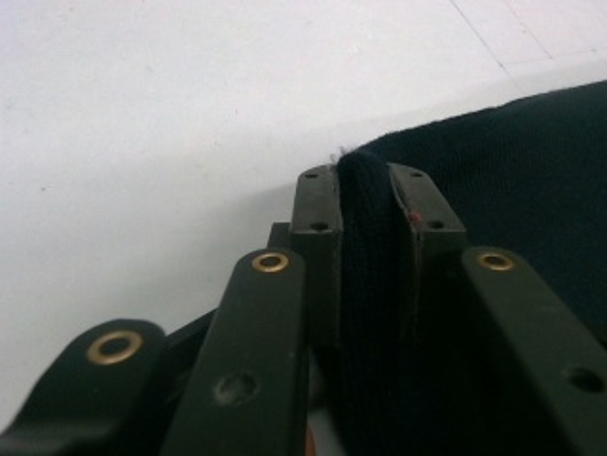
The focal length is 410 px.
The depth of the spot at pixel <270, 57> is 0.139 metres.
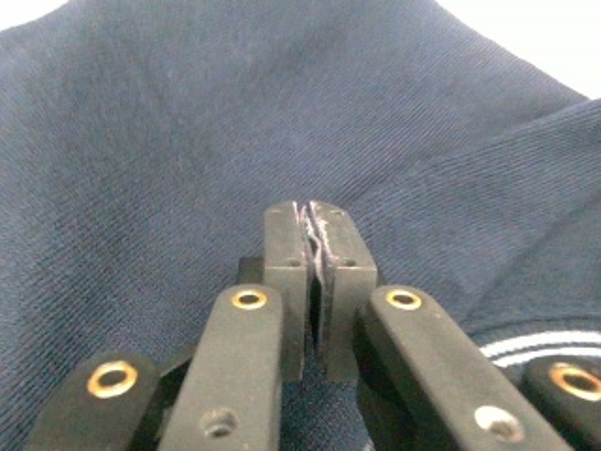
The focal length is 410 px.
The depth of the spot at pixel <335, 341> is 0.083 metres.
